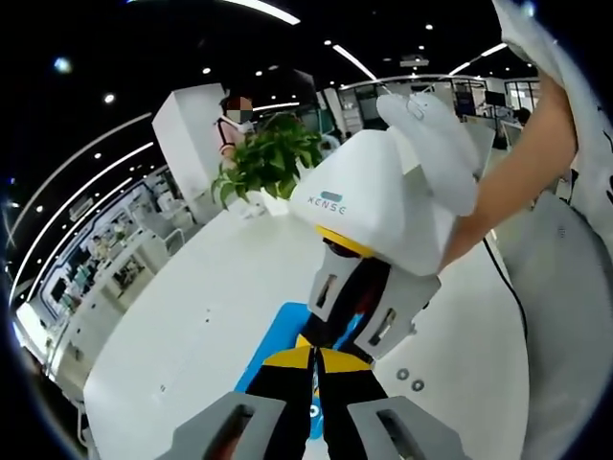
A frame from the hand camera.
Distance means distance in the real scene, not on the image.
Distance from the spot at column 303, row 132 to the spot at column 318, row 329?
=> Approx. 598 millimeters
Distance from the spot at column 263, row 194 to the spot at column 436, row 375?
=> Approx. 685 millimeters
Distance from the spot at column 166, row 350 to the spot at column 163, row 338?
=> Approx. 51 millimeters
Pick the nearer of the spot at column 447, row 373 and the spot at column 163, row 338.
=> The spot at column 447, row 373
